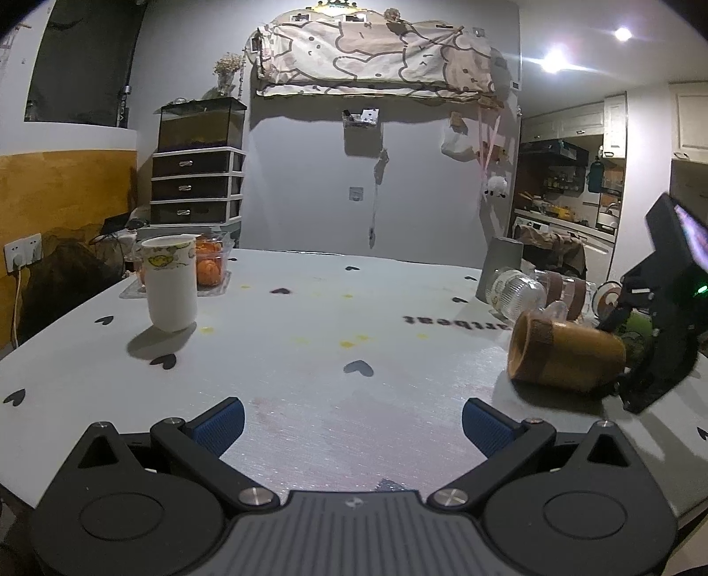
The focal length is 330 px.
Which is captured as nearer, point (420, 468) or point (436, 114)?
point (420, 468)

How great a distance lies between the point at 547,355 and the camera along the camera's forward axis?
0.276m

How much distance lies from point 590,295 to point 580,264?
3.203 ft

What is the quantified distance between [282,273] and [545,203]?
3064 mm

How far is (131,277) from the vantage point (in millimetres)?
510

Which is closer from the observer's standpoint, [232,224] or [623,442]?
[623,442]

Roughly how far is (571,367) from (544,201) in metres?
3.371

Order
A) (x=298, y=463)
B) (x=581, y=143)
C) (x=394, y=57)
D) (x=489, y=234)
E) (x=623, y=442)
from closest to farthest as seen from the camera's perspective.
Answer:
1. (x=623, y=442)
2. (x=298, y=463)
3. (x=394, y=57)
4. (x=489, y=234)
5. (x=581, y=143)

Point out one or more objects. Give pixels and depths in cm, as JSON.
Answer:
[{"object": "white table", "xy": [310, 346], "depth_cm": 34.9}, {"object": "brown bamboo cup", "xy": [567, 355], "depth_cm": 27.0}, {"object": "white paper cup", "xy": [171, 284], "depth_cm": 31.3}, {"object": "grey cup", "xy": [498, 263], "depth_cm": 51.1}]

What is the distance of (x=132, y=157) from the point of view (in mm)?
1105

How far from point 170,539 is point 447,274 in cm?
70.1

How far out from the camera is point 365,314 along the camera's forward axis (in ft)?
1.455

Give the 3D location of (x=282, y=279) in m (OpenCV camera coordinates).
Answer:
(-0.122, -0.076, 0.557)

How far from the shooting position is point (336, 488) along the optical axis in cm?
18.5

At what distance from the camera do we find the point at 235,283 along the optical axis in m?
0.515

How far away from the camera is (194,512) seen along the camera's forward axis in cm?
5.1

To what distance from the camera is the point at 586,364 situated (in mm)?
266

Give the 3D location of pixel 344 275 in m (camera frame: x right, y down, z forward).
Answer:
(-0.016, -0.088, 0.605)
